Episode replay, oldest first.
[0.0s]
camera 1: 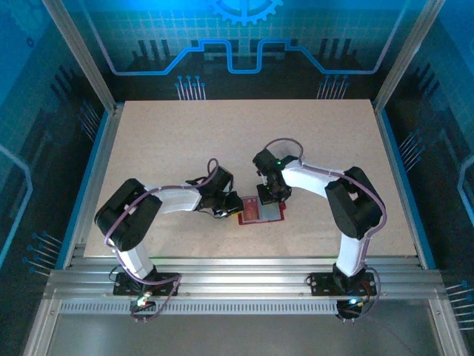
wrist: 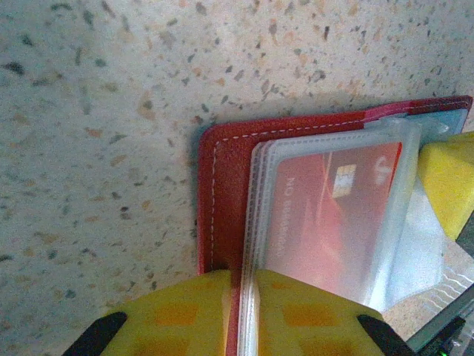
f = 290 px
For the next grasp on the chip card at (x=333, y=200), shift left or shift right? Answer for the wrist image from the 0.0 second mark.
right
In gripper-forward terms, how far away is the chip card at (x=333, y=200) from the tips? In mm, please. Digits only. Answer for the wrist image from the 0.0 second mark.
17
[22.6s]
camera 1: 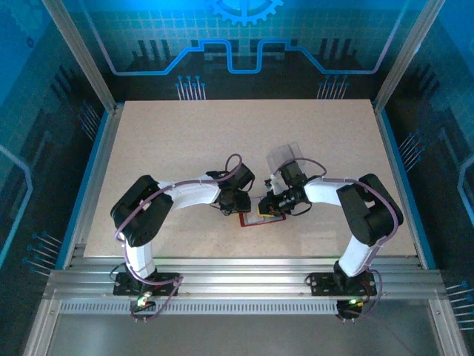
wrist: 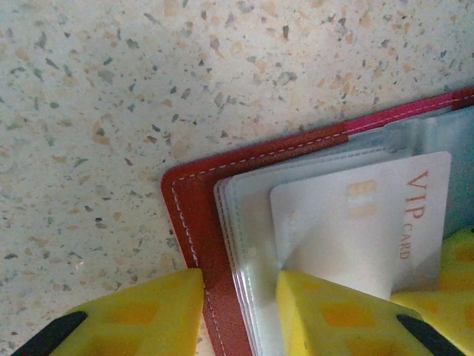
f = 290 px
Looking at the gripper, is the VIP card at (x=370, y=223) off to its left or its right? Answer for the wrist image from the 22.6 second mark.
right
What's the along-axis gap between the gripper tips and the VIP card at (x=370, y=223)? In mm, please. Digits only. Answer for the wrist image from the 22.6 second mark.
7
